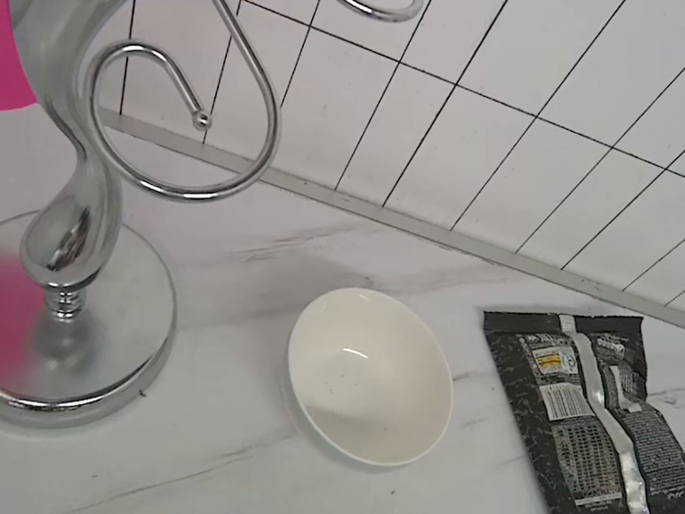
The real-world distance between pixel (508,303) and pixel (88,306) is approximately 0.37 metres.
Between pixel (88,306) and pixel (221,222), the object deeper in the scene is pixel (221,222).
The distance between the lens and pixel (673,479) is 0.52 metres.
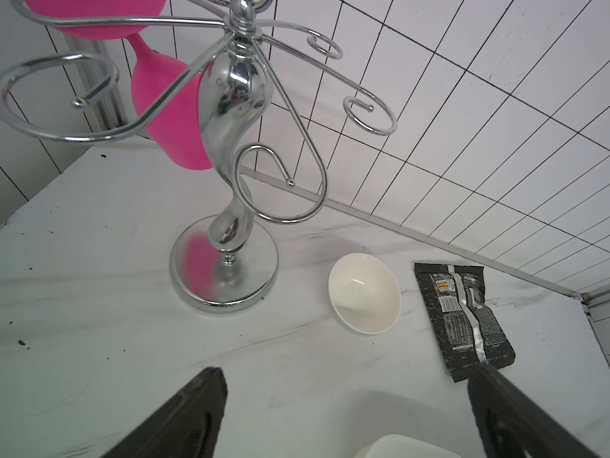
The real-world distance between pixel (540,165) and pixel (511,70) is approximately 0.19 metres.
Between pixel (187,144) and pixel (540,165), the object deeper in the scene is pixel (540,165).
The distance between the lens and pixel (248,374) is 0.34 metres.
